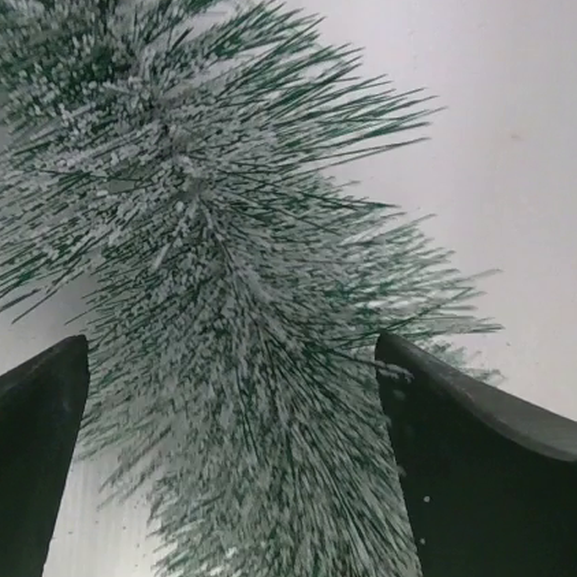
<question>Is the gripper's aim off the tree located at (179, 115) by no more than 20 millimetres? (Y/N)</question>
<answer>N</answer>
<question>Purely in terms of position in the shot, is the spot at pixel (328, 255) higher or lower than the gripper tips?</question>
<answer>higher</answer>
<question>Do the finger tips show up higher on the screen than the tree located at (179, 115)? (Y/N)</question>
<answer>N</answer>
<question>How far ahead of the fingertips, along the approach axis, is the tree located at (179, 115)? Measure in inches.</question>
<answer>about 2.9 inches</answer>
